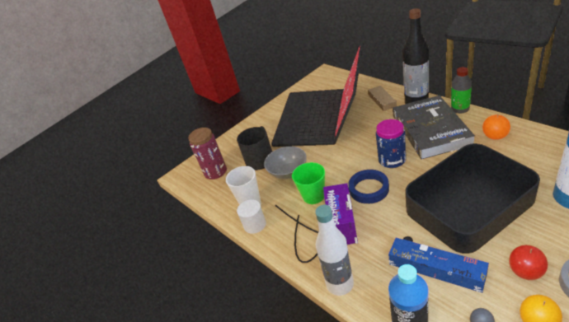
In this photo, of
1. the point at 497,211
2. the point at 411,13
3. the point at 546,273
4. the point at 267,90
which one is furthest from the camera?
the point at 267,90

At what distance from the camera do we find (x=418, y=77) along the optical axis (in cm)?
125.3

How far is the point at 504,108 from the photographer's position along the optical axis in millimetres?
2172

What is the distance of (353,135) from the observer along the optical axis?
4.217ft

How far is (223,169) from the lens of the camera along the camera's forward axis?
1258 mm

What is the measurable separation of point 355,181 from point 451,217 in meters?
0.258

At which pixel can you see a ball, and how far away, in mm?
(482, 319), 743 mm

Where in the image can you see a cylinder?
(251, 216)

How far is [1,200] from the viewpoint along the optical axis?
2.509m

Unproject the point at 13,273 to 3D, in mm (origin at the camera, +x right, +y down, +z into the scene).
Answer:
(-1254, 520, 2037)

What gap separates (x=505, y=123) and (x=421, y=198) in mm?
319

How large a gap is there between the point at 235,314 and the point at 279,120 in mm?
757

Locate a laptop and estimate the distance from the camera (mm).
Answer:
(317, 114), 1392 mm

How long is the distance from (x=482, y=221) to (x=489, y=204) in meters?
0.057

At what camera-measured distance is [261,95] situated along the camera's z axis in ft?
9.159

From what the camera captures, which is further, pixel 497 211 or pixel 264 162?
pixel 264 162

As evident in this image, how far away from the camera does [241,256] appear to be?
1812mm

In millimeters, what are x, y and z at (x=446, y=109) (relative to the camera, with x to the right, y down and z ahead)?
(479, -151, 1228)

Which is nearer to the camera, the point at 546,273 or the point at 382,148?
the point at 546,273

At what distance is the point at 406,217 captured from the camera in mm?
1003
